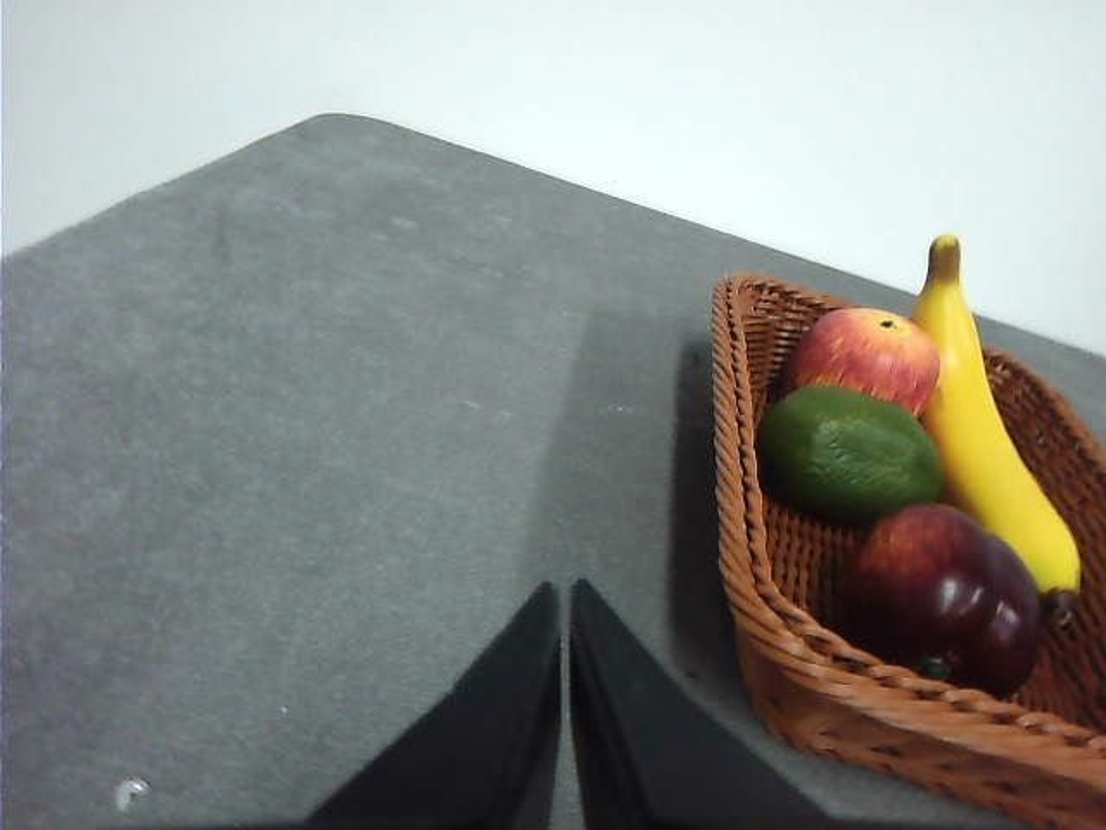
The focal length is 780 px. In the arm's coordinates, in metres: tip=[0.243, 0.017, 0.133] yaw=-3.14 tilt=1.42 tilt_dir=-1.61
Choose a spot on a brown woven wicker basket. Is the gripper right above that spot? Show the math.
Brown woven wicker basket: pixel (761, 590)
Going straight down, the gripper lands: below the image
Gap right in the image ≈ 0.069 m
Gap up in the image ≈ 0.078 m
Image right, in the arm's axes = (cos(yaw), sin(yaw)) = (cos(-3.14), sin(-3.14)) = (-1.000, -0.002)
Image up, in the arm's axes = (-sin(yaw), cos(yaw)) = (0.002, -1.000)
Move = gap right × image right + gap up × image up = 0.069 × (-1.000, -0.002) + 0.078 × (0.002, -1.000) = (-0.069, -0.078) m
New position = tip + move = (0.243, 0.017) + (-0.069, -0.078) = (0.174, -0.061) m
Length of the move = √((-0.069)² + (-0.078)²) = 0.104 m
Lined up (within 0.02 m)? 0.104 ≥ 0.02, so no
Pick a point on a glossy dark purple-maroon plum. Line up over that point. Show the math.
Glossy dark purple-maroon plum: pixel (942, 593)
Going straight down, the gripper lands: below the image
Gap right in the image ≈ 0.139 m
Gap up in the image ≈ 0.101 m
Image right, in the arm's axes = (cos(yaw), sin(yaw)) = (cos(-3.14), sin(-3.14)) = (-1.000, -0.002)
Image up, in the arm's axes = (-sin(yaw), cos(yaw)) = (0.002, -1.000)
Move = gap right × image right + gap up × image up = 0.139 × (-1.000, -0.002) + 0.101 × (0.002, -1.000) = (-0.139, -0.101) m
New position = tip + move = (0.243, 0.017) + (-0.139, -0.101) = (0.104, -0.084) m
Length of the move = √((-0.139)² + (-0.101)²) = 0.172 m
Lined up already (within 0.02 m)? 0.172 ≥ 0.02, so no
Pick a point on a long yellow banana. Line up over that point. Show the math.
Long yellow banana: pixel (985, 441)
Going straight down, the gripper lands: below the image
Gap right in the image ≈ 0.215 m
Gap up in the image ≈ 0.224 m
Image right, in the arm's axes = (cos(yaw), sin(yaw)) = (cos(-3.14), sin(-3.14)) = (-1.000, -0.002)
Image up, in the arm's axes = (-sin(yaw), cos(yaw)) = (0.002, -1.000)
Move = gap right × image right + gap up × image up = 0.215 × (-1.000, -0.002) + 0.224 × (0.002, -1.000) = (-0.215, -0.224) m
New position = tip + move = (0.243, 0.017) + (-0.215, -0.224) = (0.028, -0.207) m
Length of the move = √((-0.215)² + (-0.224)²) = 0.310 m
Lined up already (within 0.02 m)? 0.310 ≥ 0.02, so no
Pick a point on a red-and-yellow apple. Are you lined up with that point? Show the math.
Red-and-yellow apple: pixel (864, 355)
Going straight down, the gripper lands: below the image
Gap right in the image ≈ 0.152 m
Gap up in the image ≈ 0.246 m
Image right, in the arm's axes = (cos(yaw), sin(yaw)) = (cos(-3.14), sin(-3.14)) = (-1.000, -0.002)
Image up, in the arm's axes = (-sin(yaw), cos(yaw)) = (0.002, -1.000)
Move = gap right × image right + gap up × image up = 0.152 × (-1.000, -0.002) + 0.246 × (0.002, -1.000) = (-0.152, -0.246) m
New position = tip + move = (0.243, 0.017) + (-0.152, -0.246) = (0.091, -0.229) m
Length of the move = √((-0.152)² + (-0.246)²) = 0.289 m
Lined up (within 0.02 m)? 0.289 ≥ 0.02, so no
